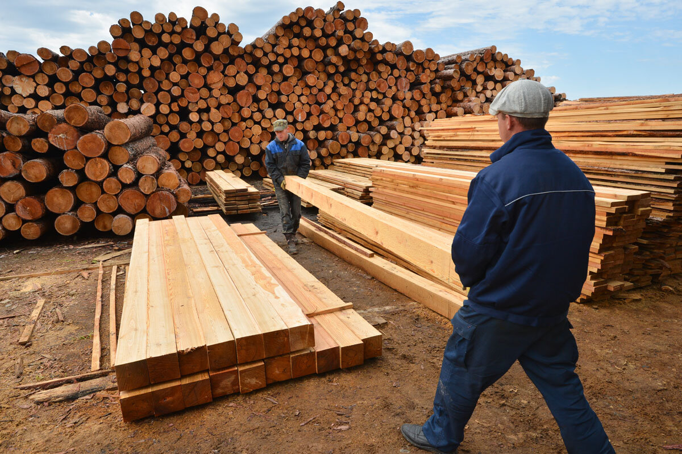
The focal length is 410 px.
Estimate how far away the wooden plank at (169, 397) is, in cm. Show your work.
Edges: (164, 382), (170, 413)
Actual size ≈ 20.4 cm
Size in pixels = sqrt((170 - 164)^2 + (413 - 382)^2) = 32 px
Distance = focal length * actual size / size in pixels = 410 * 20.4 / 32 = 261.4 cm
